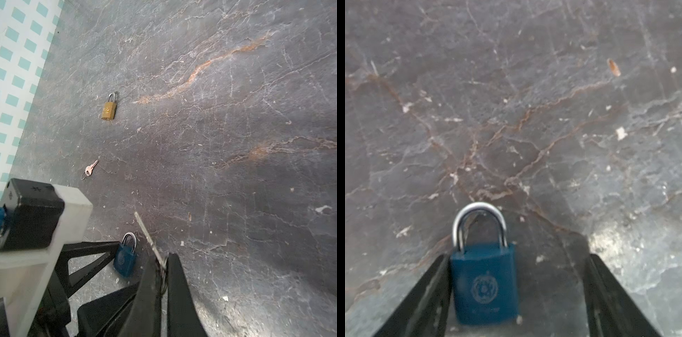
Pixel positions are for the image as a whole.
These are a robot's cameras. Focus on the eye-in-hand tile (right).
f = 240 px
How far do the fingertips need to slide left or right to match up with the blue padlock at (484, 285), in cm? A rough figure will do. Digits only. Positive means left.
1
